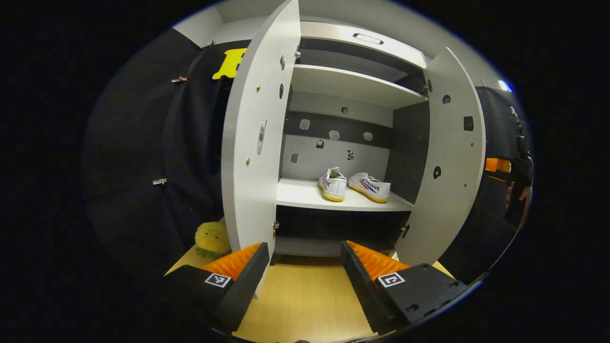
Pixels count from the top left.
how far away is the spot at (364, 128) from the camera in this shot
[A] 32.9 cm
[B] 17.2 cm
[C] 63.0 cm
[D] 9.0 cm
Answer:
C
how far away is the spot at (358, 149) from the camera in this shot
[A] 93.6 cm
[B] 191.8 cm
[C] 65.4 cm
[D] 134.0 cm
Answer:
C
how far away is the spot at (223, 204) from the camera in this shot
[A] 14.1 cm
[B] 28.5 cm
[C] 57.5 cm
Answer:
A
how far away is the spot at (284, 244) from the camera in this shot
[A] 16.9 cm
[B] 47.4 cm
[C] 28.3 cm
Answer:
B
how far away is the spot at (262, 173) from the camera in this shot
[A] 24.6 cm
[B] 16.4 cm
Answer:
A
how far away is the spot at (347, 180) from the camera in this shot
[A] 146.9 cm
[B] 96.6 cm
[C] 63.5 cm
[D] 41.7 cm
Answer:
C
